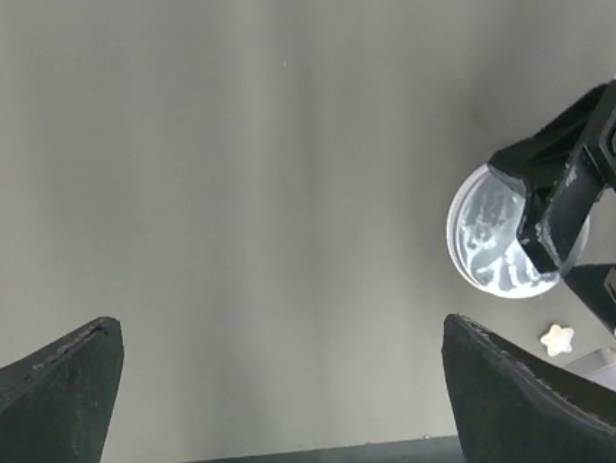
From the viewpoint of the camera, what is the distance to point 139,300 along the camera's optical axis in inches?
12.86

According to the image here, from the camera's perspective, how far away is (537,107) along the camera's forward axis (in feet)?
1.13

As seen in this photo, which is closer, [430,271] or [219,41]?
[219,41]

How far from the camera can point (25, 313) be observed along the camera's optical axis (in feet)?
1.04

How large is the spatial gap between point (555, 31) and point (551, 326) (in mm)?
181

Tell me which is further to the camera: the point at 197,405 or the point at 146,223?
the point at 197,405

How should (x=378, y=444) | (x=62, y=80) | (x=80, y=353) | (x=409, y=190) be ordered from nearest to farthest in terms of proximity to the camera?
(x=80, y=353), (x=62, y=80), (x=409, y=190), (x=378, y=444)

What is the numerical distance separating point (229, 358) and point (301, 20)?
200 mm

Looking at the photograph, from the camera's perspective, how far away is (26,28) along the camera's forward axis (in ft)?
0.96

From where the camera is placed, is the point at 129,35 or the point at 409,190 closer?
the point at 129,35

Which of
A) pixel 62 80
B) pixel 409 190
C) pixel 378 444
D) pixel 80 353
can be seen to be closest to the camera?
pixel 80 353

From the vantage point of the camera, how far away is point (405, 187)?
34.0 centimetres

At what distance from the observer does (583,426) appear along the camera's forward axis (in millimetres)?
80

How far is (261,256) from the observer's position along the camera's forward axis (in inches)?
13.14

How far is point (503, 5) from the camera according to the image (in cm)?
33.1

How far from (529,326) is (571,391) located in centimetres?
29.5

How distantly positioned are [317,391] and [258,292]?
76 mm

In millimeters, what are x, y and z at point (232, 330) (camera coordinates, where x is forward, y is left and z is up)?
(339, 46, -60)

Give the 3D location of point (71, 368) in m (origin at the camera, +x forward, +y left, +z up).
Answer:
(0.111, 0.048, -0.028)

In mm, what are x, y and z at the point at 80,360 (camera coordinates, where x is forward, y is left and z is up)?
(116, 49, -28)

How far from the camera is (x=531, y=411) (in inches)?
3.75

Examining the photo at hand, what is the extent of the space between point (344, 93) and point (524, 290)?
16.5cm

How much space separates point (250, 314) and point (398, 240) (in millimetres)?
100
